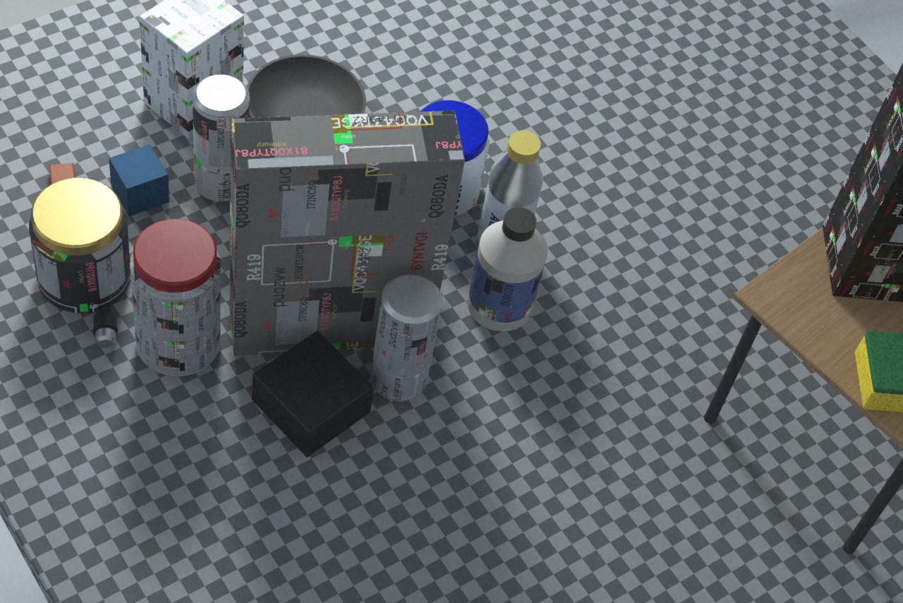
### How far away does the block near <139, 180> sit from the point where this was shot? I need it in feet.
5.1

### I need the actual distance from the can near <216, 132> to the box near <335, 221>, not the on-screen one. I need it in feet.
0.7

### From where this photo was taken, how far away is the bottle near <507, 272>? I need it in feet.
4.8

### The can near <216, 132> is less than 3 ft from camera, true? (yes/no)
No

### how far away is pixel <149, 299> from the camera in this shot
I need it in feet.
4.5

